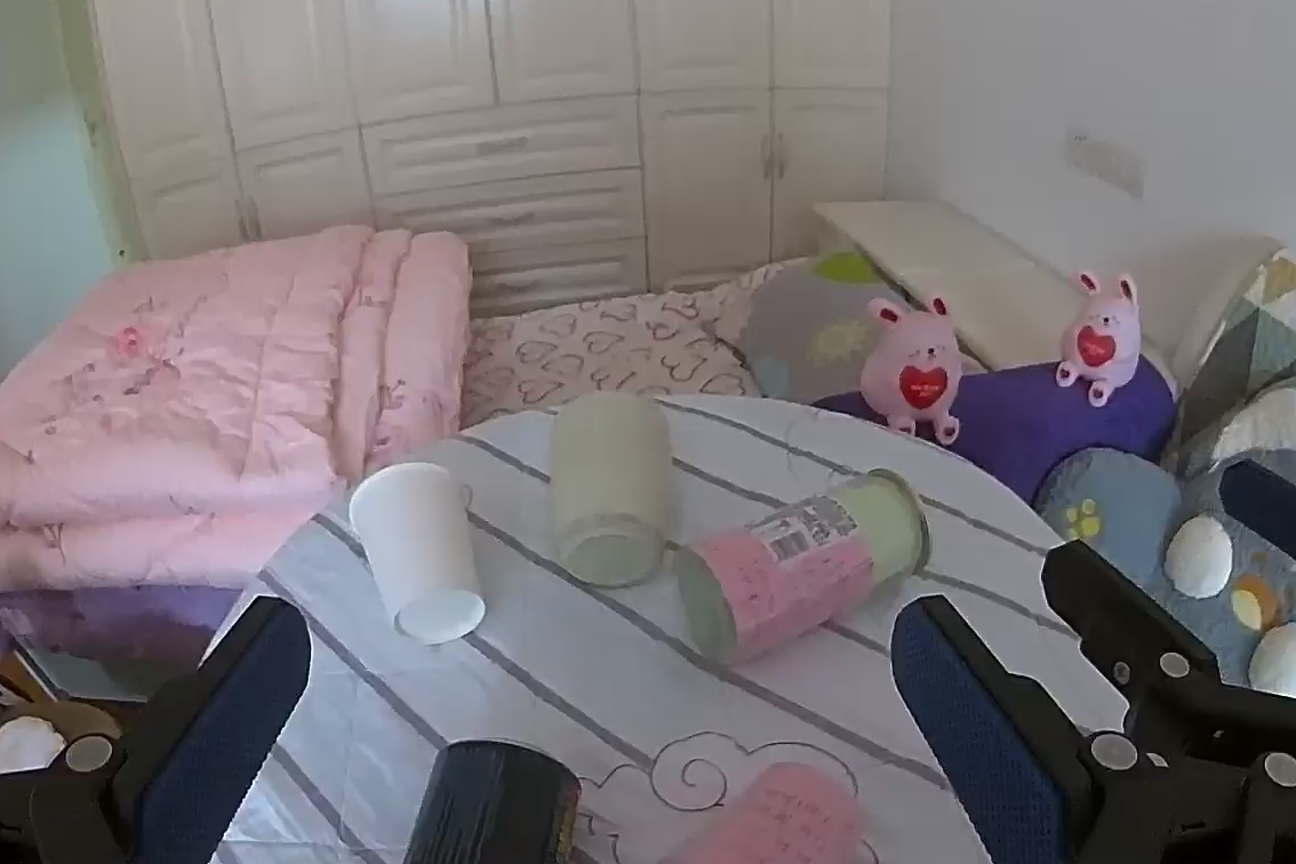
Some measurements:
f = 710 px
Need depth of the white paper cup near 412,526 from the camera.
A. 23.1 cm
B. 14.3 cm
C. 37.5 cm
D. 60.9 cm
C
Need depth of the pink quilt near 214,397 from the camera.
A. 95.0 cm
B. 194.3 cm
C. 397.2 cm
A
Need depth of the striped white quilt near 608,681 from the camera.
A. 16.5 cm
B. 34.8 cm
B
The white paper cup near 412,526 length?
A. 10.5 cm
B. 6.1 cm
A
